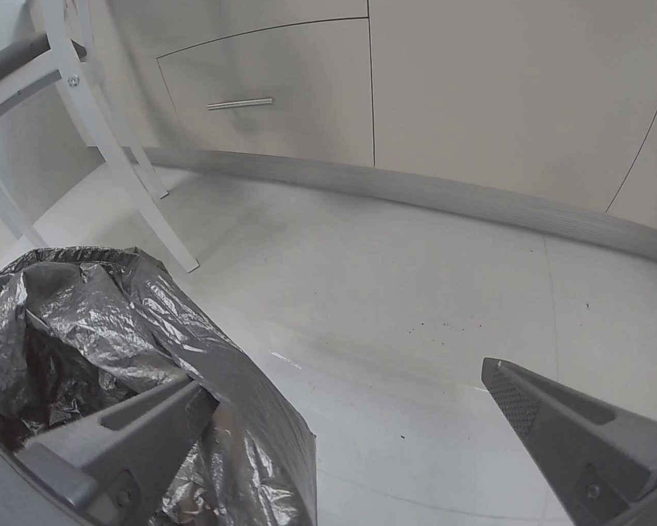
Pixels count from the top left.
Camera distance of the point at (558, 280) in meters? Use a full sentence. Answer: From the lens, the point at (558, 280) is about 0.349 m away.
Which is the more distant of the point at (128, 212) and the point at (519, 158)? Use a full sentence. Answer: Of the two, the point at (128, 212) and the point at (519, 158), the farther is the point at (128, 212).
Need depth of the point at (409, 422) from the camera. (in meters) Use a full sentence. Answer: Measured from the camera, the point at (409, 422) is 0.281 m away.
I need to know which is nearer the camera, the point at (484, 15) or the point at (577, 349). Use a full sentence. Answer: In this photo, of the point at (484, 15) and the point at (577, 349), the one closer to the camera is the point at (484, 15).
